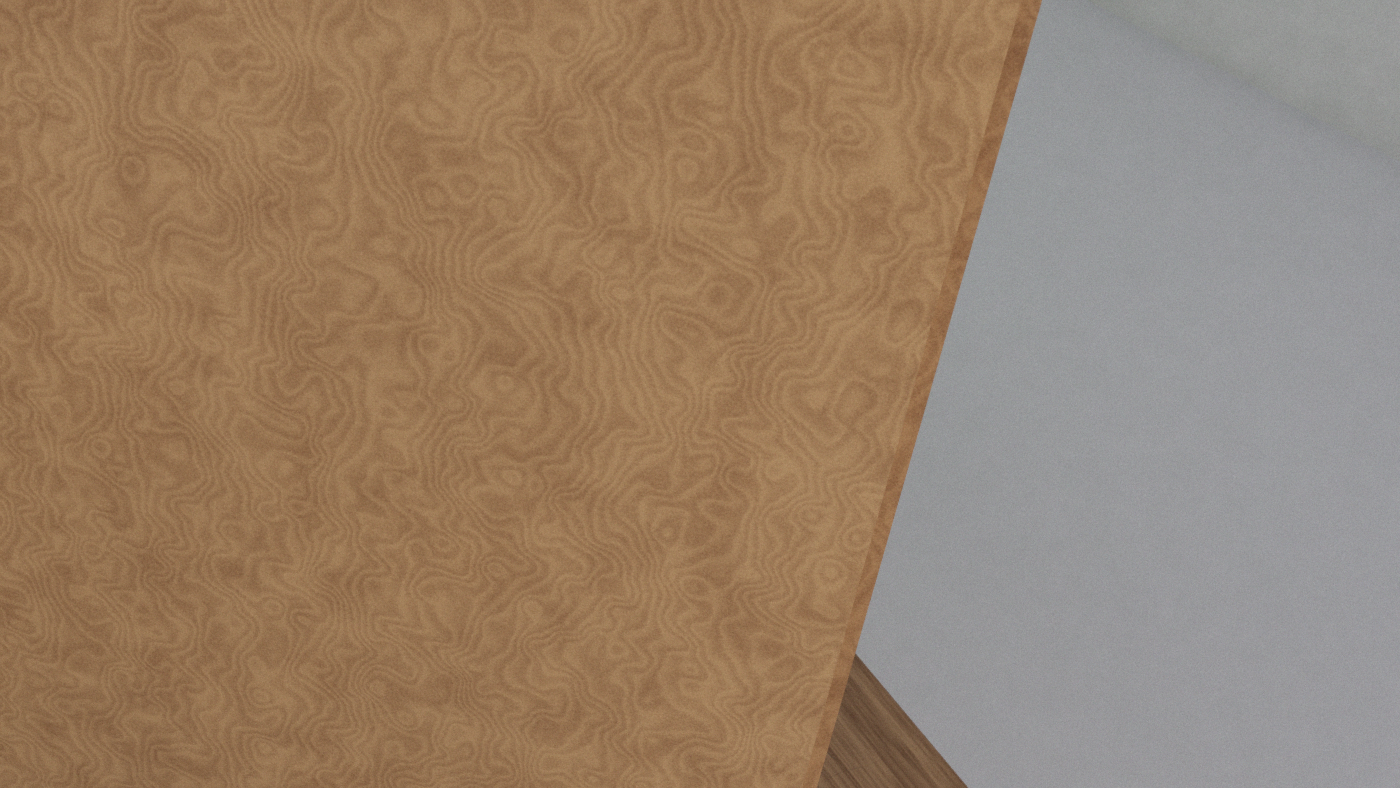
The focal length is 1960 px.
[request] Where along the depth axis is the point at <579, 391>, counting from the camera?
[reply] approximately 40.1 centimeters
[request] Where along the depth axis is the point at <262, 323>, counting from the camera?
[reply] approximately 41.0 centimeters
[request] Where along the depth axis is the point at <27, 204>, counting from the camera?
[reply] approximately 40.5 centimeters
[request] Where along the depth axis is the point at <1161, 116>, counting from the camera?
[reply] approximately 311.1 centimeters
